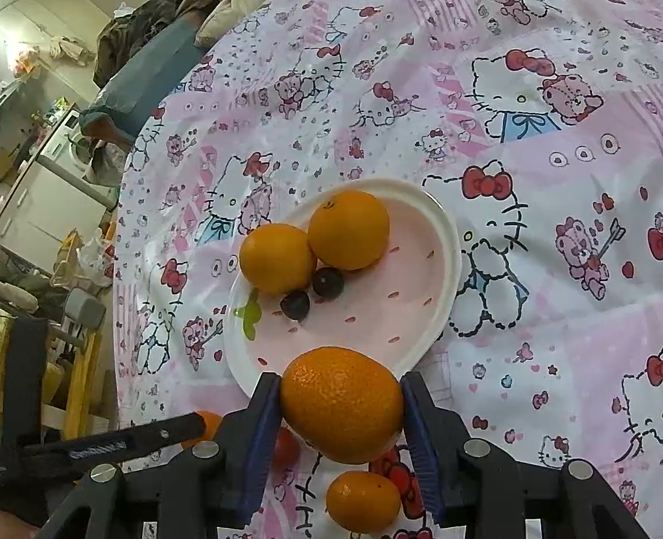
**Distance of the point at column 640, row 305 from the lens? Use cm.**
I'd say 15.1cm.

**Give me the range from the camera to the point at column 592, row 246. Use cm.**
I'd say 17.8cm.

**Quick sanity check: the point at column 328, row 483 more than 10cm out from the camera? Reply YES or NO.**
YES

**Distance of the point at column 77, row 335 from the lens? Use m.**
Estimated at 1.573m.

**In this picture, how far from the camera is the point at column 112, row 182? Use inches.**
Looks like 31.2in.

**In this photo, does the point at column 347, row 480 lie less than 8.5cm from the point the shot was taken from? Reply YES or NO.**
NO

